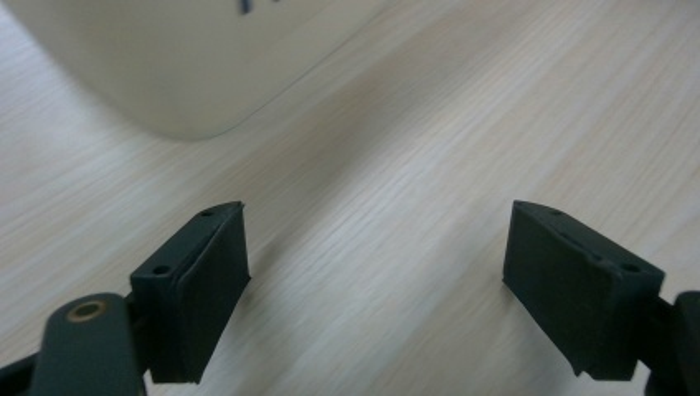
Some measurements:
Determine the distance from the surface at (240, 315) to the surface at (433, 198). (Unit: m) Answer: 0.073 meters.
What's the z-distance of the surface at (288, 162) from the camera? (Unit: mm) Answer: 132 millimeters.
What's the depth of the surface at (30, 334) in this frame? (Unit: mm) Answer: 101 millimeters.
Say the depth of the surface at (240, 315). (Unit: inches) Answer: 4.1 inches.
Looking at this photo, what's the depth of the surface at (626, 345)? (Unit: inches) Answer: 2.5 inches.
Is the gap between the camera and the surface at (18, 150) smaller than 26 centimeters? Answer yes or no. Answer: Yes.
